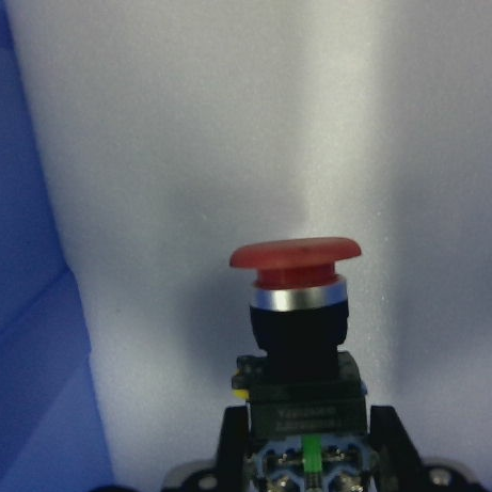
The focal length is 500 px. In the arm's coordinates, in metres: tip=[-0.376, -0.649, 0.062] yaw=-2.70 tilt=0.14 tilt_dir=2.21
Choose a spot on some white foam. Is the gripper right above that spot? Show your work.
White foam: pixel (204, 128)
Spot straight below the gripper: (308, 434)
Error right in the picture: about -0.032 m
Error up in the picture: about 0.096 m
Picture right, in the arm's axes = (cos(yaw), sin(yaw)) = (cos(-2.70), sin(-2.70)) = (-0.904, -0.427)
Picture up, in the arm's axes = (-sin(yaw), cos(yaw)) = (0.427, -0.904)
Move = error right * picture right + error up * picture up = -0.032 * (-0.904, -0.427) + 0.096 * (0.427, -0.904) = (0.070, -0.073) m
Goal = tip + move = (-0.376, -0.649) + (0.070, -0.073) = (-0.306, -0.722) m
Length of the move = sqrt(0.070^2 + (-0.073)^2) = 0.101 m
Lined up (within 0.02 m)? 0.101 >= 0.02, so no
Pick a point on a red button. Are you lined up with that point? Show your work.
Red button: pixel (299, 262)
Spot straight below the gripper: (308, 434)
Error right in the picture: about -0.003 m
Error up in the picture: about 0.059 m
Picture right, in the arm's axes = (cos(yaw), sin(yaw)) = (cos(-2.70), sin(-2.70)) = (-0.904, -0.427)
Picture up, in the arm's axes = (-sin(yaw), cos(yaw)) = (0.427, -0.904)
Move = error right * picture right + error up * picture up = -0.003 * (-0.904, -0.427) + 0.059 * (0.427, -0.904) = (0.028, -0.052) m
Goal = tip + move = (-0.376, -0.649) + (0.028, -0.052) = (-0.348, -0.701) m
Length of the move = sqrt(0.028^2 + (-0.052)^2) = 0.059 m
Lined up (within 0.02 m)? 0.059 >= 0.02, so no
